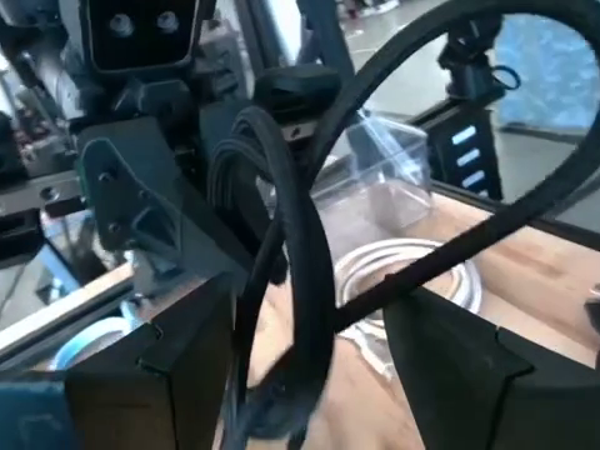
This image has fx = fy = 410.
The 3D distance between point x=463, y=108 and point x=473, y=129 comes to four centimetres.
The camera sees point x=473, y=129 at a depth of seventy-four centimetres.
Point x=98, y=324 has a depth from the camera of fifty-six centimetres.
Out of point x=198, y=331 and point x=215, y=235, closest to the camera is point x=198, y=331.
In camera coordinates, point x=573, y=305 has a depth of thirty-three centimetres.
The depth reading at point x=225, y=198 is fifteen centimetres.
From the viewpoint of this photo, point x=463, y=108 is seventy-three centimetres away.
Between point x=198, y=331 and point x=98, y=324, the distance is fifty-seven centimetres.
